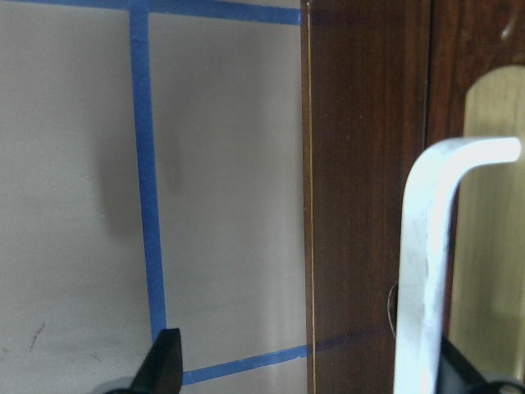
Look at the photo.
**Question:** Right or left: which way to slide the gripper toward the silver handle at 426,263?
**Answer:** Going by the photo, right.

